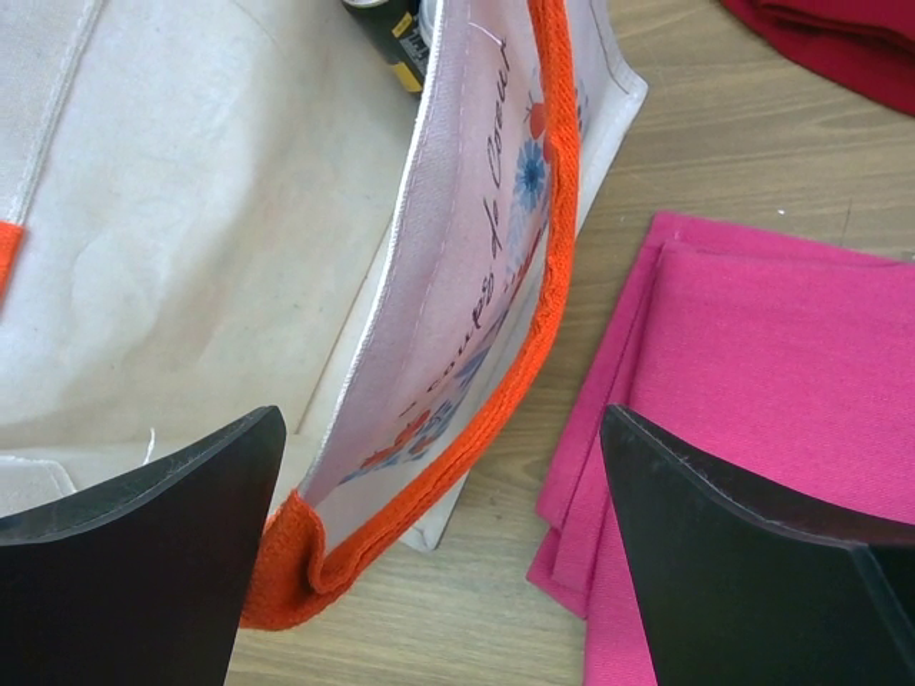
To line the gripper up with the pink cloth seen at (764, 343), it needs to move 163 millimetres right.
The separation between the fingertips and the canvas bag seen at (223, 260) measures 195 millimetres.
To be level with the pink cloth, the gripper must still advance 104 millimetres.
